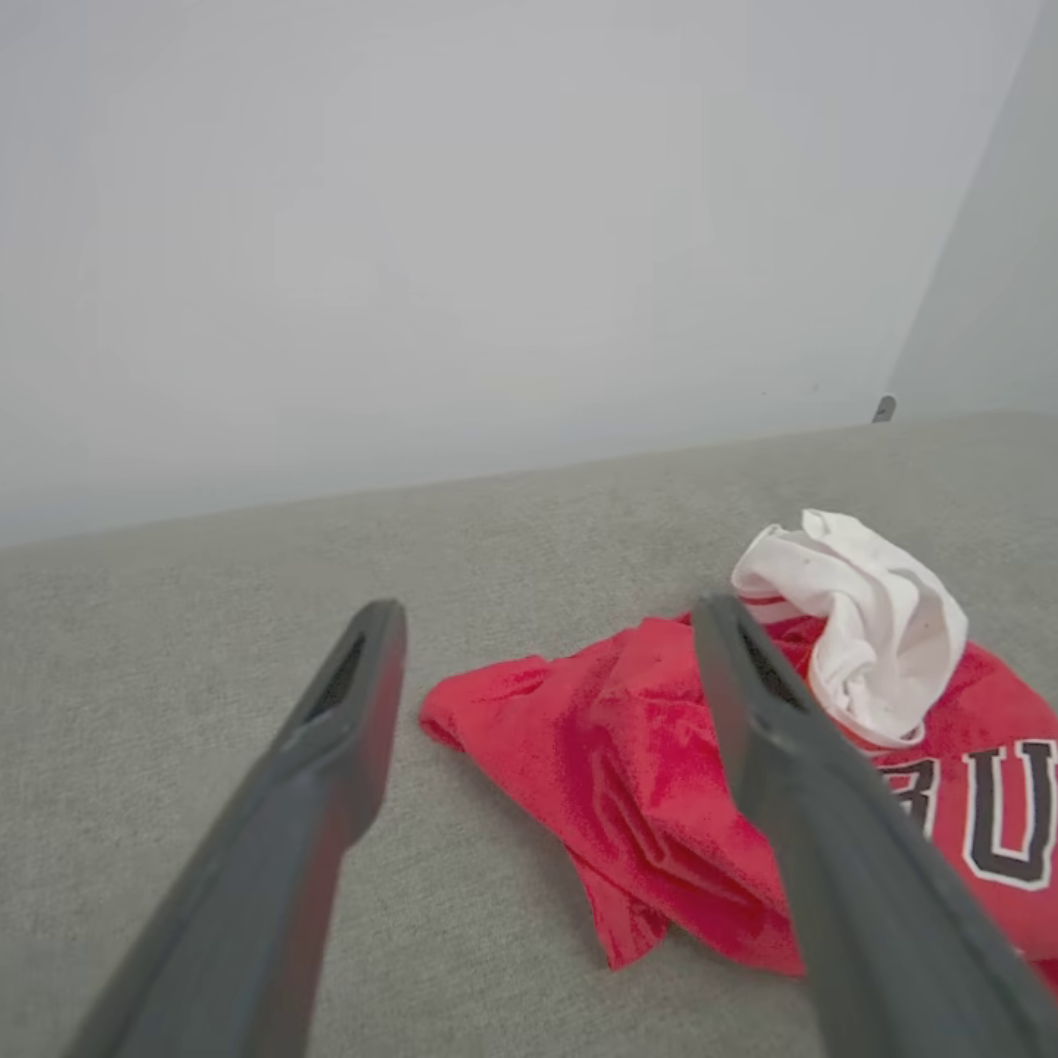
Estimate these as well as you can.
### How far back from the lens is the garment at 823,570? Report lengths in mm. Tell me briefly.
Close to 261mm.

### I'd like the real length of the garment at 823,570, please. Report lengths in mm. Tell me briefly.
Probably 79mm.

